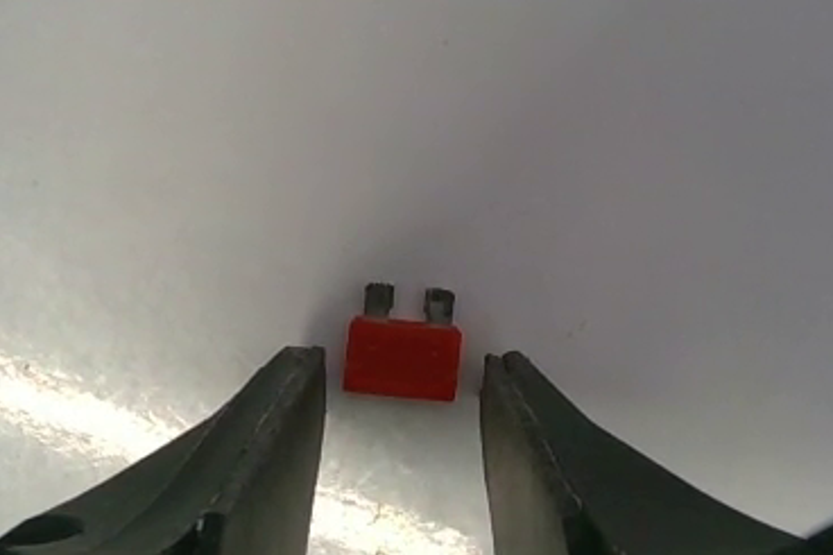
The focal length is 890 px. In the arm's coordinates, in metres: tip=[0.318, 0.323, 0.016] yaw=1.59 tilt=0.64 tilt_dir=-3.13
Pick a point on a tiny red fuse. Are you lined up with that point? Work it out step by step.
Tiny red fuse: at (408, 359)
Spot straight below the gripper: (385, 363)
Offset right in the image ≈ 0.004 m
Offset up in the image ≈ 0.001 m
Image right, in the arm's axes = (cos(yaw), sin(yaw)) = (cos(1.59), sin(1.59)) = (-0.019, 1.000)
Image up, in the arm's axes = (-sin(yaw), cos(yaw)) = (-1.000, -0.019)
Move = offset right · image right + offset up · image up = 0.004 · (-0.019, 1.000) + 0.001 · (-1.000, -0.019) = (-0.001, 0.004) m
New position = tip + move = (0.318, 0.323) + (-0.001, 0.004) = (0.317, 0.327) m
Distance to move = √((-0.001)² + 0.004²) = 0.004 m
Lined up (within 0.02 m)? 0.004 < 0.02, so yes
